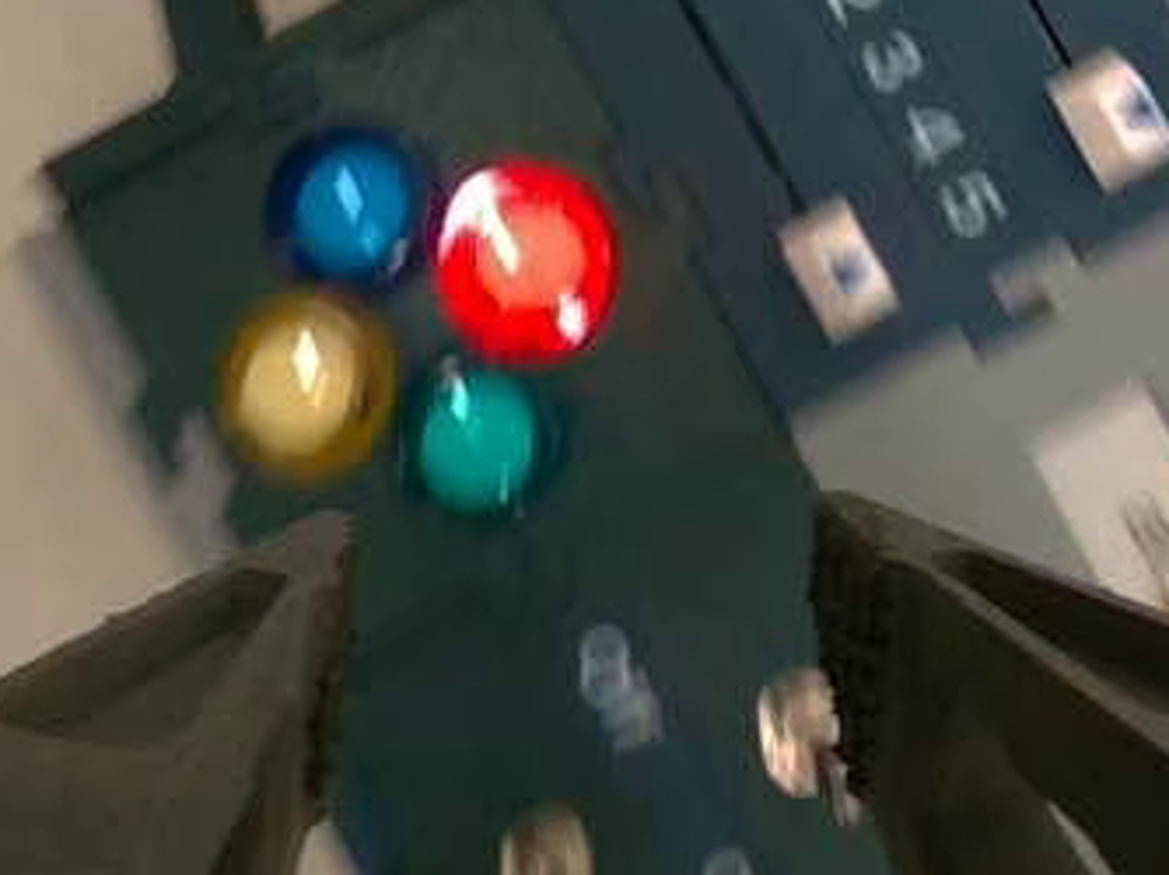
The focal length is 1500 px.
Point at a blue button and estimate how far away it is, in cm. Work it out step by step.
Pixel: (341, 180)
Endpoints: (348, 131), (348, 281)
Size in pixels = 281 − 131 = 150 px
Actual size ≈ 2.7 cm
Depth = focal length × actual size ÷ size in pixels = 1500 × 2.7 ÷ 150 = 27.0 cm
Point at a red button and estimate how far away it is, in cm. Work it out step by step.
Pixel: (526, 232)
Endpoints: (525, 162), (525, 358)
Size in pixels = 358 − 162 = 196 px
Actual size ≈ 3.5 cm
Depth = focal length × actual size ÷ size in pixels = 1500 × 3.5 ÷ 196 = 26.8 cm
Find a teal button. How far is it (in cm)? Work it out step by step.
Pixel: (474, 407)
Endpoints: (470, 514), (489, 371)
Size in pixels = √((489 − 470)² + (514 − 371)²) = 144 px
Actual size ≈ 2.6 cm
Depth = focal length × actual size ÷ size in pixels = 1500 × 2.6 ÷ 144 = 27.1 cm
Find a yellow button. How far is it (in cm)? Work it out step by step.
Pixel: (309, 372)
Endpoints: (267, 466), (349, 304)
Size in pixels = √((349 − 267)² + (466 − 304)²) = 182 px
Actual size ≈ 3.3 cm
Depth = focal length × actual size ÷ size in pixels = 1500 × 3.3 ÷ 182 = 27.2 cm
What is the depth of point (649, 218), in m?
0.272
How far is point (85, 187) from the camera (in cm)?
27.4
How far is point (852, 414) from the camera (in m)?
0.272
